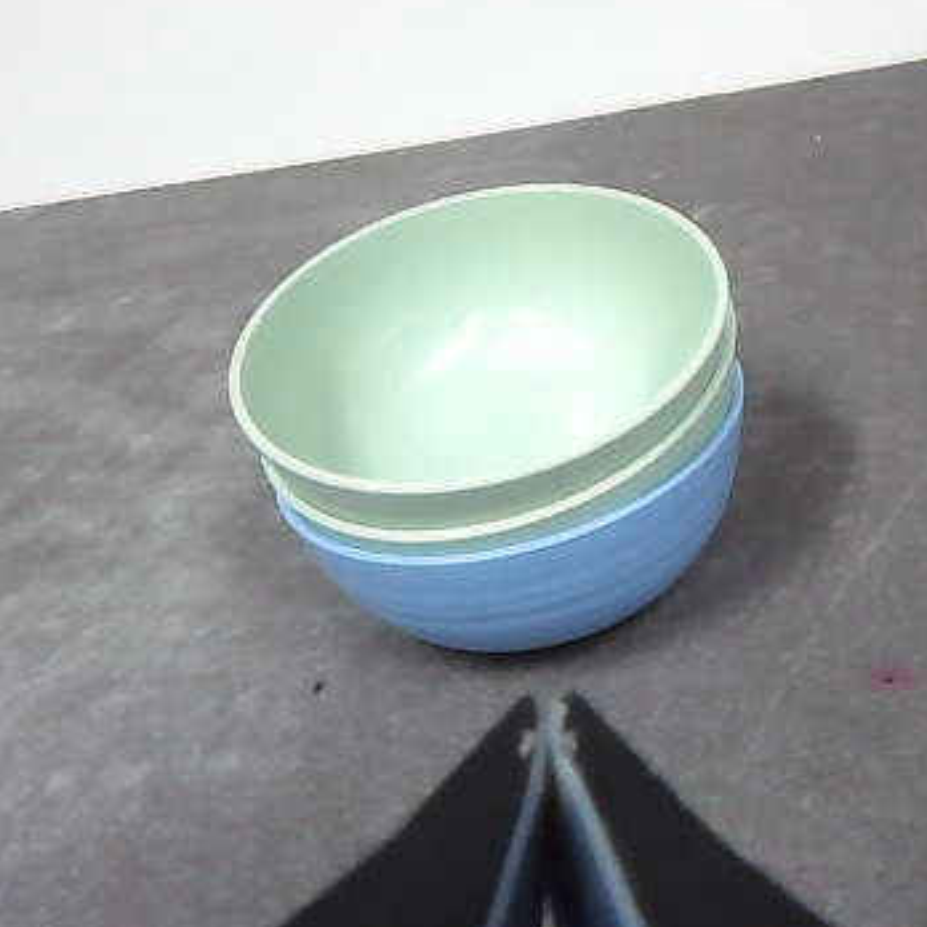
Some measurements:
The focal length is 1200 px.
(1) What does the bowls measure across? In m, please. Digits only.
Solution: 0.12
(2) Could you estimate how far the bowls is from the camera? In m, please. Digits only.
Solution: 0.38
